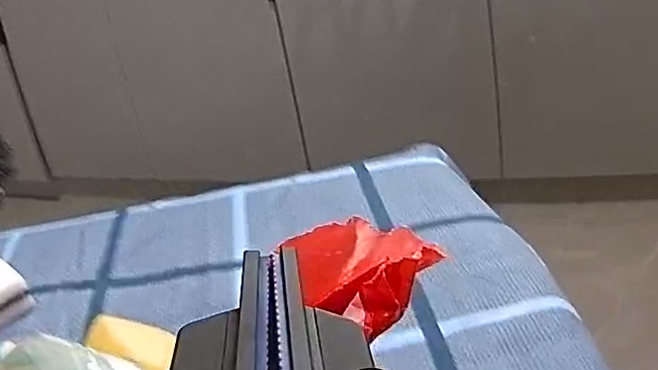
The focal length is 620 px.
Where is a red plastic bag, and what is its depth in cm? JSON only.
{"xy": [355, 270], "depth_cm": 13.8}
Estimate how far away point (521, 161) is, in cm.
116.9
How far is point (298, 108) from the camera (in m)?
1.317
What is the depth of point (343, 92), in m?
1.260
